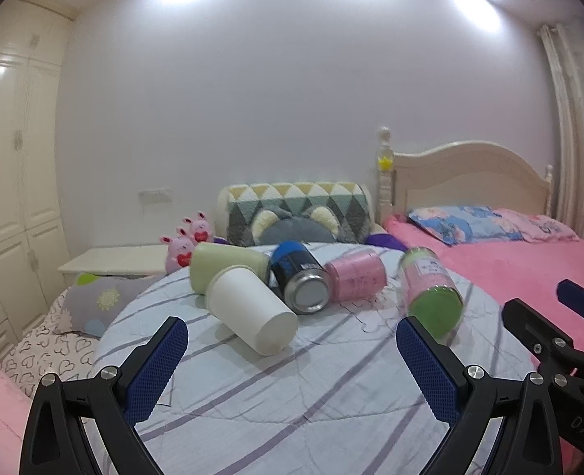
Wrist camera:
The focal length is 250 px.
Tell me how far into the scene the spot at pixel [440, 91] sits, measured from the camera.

About 1128 millimetres

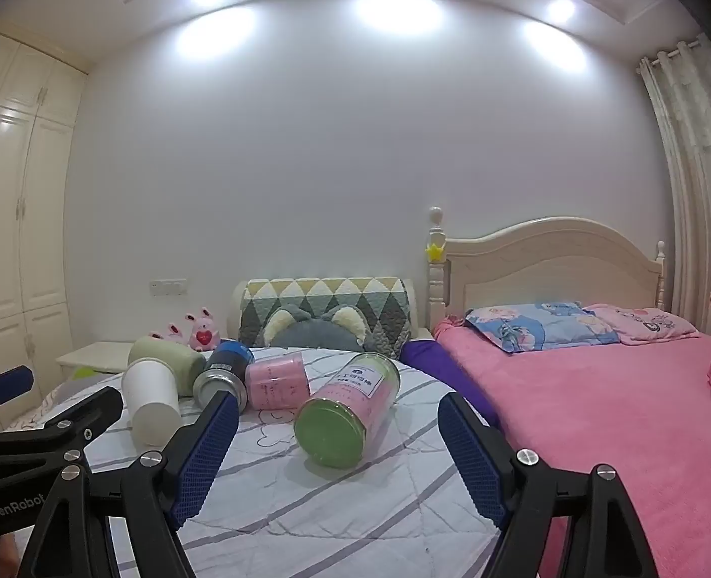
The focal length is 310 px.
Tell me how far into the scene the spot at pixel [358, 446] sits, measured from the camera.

About 216 millimetres

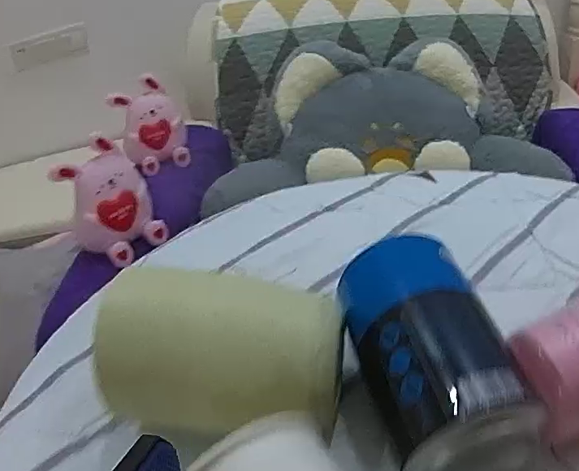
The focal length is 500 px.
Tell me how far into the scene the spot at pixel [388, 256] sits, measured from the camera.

About 228 millimetres

